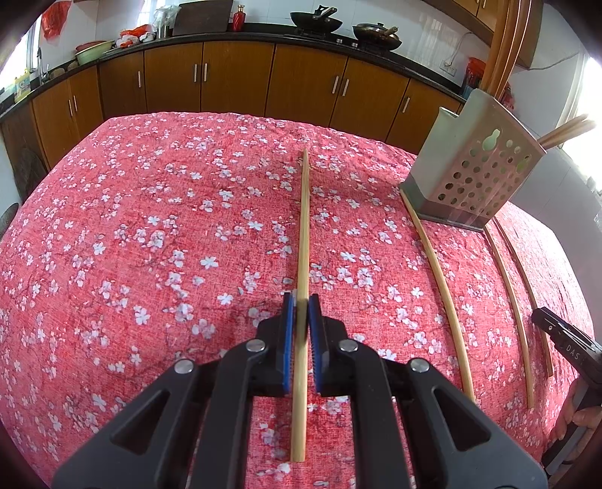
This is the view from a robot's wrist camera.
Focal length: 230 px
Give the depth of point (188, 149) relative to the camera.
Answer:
Maybe 0.213 m.
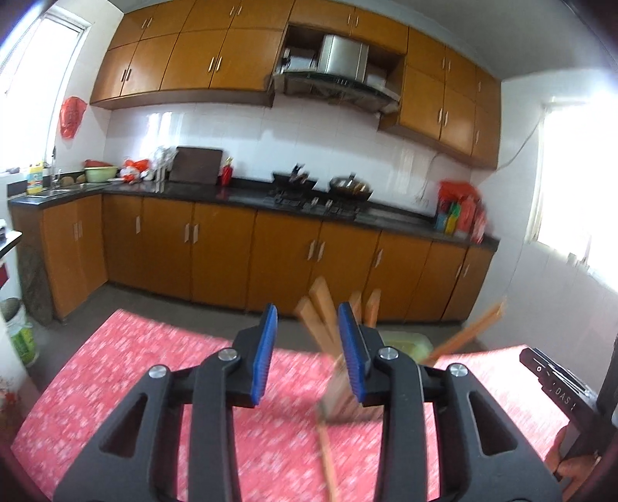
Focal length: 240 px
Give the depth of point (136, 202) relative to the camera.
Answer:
Maybe 1.210 m.
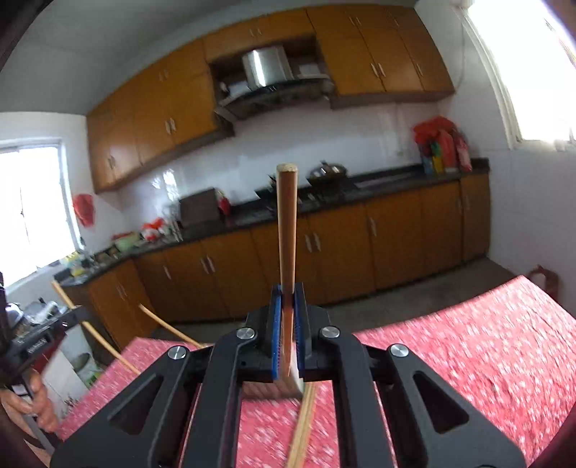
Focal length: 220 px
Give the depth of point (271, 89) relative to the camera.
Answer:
Maybe 1.322 m.
